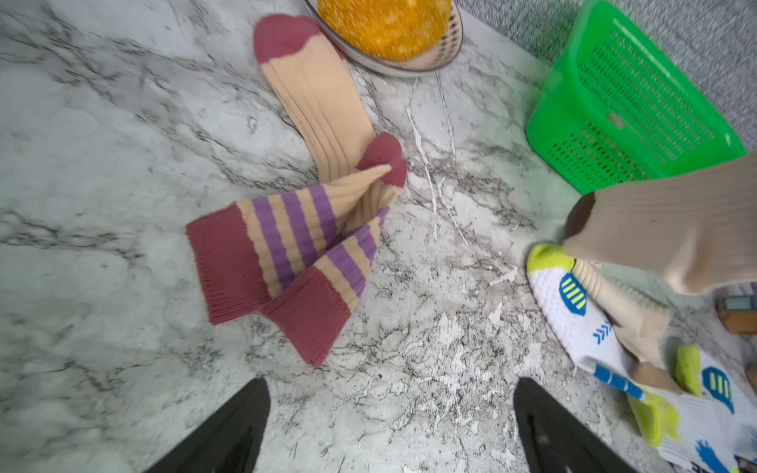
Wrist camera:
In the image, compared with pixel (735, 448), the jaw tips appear higher.
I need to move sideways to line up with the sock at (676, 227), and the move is 22.6cm to the right.
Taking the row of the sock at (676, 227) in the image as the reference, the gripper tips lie below it.
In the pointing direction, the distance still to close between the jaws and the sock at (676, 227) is 12.6cm.
